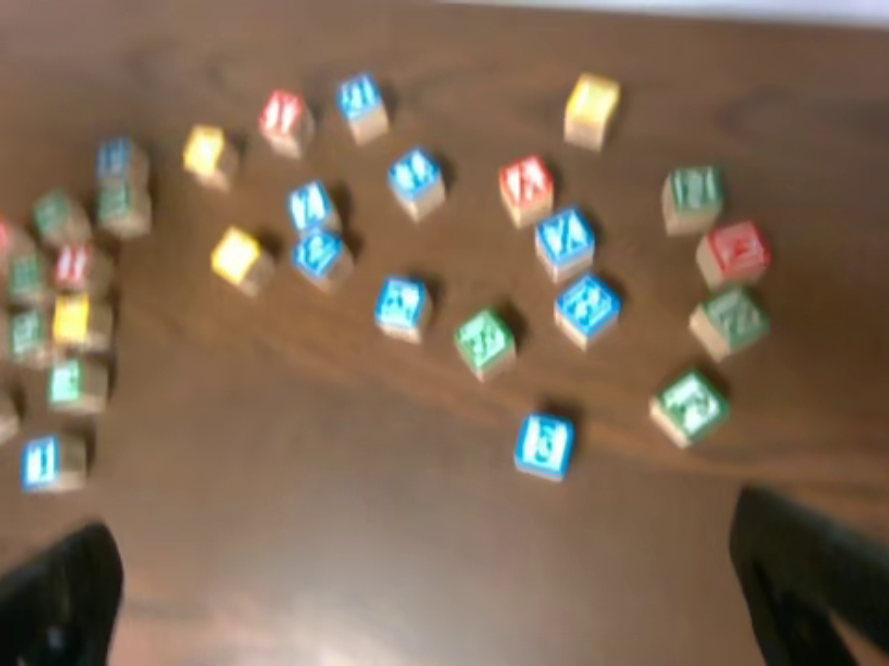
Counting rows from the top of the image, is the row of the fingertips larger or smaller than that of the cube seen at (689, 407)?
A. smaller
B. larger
B. larger
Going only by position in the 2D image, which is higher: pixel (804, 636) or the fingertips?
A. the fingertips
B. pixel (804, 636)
A. the fingertips
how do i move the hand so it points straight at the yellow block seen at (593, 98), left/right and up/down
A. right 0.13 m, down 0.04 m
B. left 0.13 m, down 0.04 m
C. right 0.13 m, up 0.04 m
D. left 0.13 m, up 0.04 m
C. right 0.13 m, up 0.04 m
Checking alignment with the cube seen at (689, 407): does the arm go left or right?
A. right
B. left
A. right
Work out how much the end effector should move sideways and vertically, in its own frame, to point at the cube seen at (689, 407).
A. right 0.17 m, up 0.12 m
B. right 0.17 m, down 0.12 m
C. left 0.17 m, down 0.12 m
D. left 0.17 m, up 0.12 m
B. right 0.17 m, down 0.12 m
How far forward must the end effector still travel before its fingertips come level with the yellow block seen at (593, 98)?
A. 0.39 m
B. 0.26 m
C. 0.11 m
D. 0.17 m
A. 0.39 m
